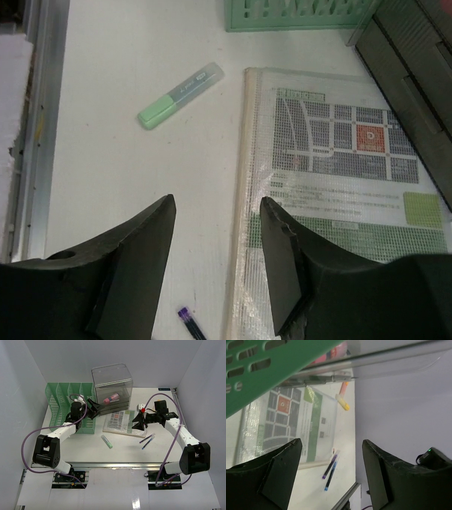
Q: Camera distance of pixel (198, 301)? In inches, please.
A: 11.6 inches.
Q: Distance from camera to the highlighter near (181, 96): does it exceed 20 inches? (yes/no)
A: No.
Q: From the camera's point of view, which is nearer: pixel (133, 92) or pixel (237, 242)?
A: Pixel (237, 242).
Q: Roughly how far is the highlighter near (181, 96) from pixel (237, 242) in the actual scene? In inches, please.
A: 7.2 inches.
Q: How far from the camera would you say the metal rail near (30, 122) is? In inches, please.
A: 13.9 inches.
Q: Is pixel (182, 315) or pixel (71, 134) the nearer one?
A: Pixel (182, 315).
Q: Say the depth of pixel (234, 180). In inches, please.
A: 13.1 inches.
